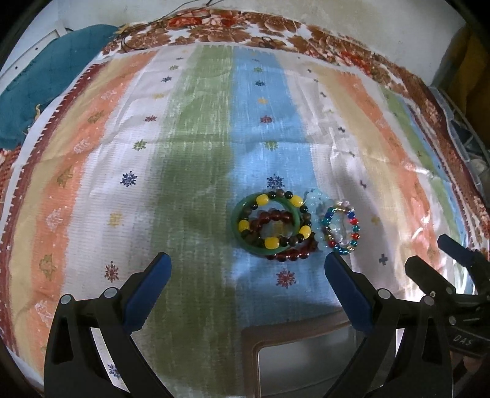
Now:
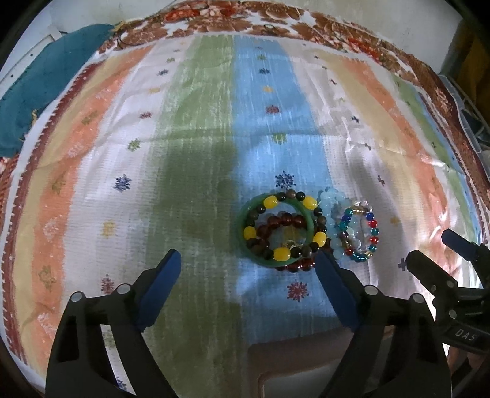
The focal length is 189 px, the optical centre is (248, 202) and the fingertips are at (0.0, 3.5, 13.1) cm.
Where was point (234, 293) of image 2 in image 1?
[229, 278]
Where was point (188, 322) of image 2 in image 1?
[187, 305]
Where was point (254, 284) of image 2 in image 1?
[247, 271]
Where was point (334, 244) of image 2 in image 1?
[318, 237]
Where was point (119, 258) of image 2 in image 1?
[125, 246]
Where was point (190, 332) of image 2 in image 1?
[189, 315]
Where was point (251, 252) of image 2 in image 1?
[244, 241]
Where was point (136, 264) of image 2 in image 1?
[141, 251]
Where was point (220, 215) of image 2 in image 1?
[218, 210]
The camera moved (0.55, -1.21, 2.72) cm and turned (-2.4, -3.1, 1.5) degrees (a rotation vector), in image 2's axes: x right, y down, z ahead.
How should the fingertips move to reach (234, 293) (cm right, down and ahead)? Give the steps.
Same point in image 1: (229, 278)
Lens distortion: too large to triangulate
Depth ≈ 15.5 cm
Right of the camera ≈ -1.3 cm
Down from the camera ≈ 8.1 cm
Offset = (right, down, depth) − fingertips = (-1.3, 8.1, 15.5) − (0.0, 3.5, 13.1) = (-1.3, 4.6, 2.4) cm
Would closing now pinch that exact spot? no
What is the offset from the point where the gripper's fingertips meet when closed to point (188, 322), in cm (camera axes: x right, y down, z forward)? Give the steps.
Same point in image 1: (187, 305)
Lens distortion: too large to triangulate
Depth ≈ 13.7 cm
Right of the camera ≈ -5.3 cm
Down from the camera ≈ 10.8 cm
Offset = (right, down, depth) − fingertips = (-5.3, 10.8, 13.7) − (0.0, 3.5, 13.1) = (-5.3, 7.3, 0.6) cm
Would closing now pinch that exact spot? no
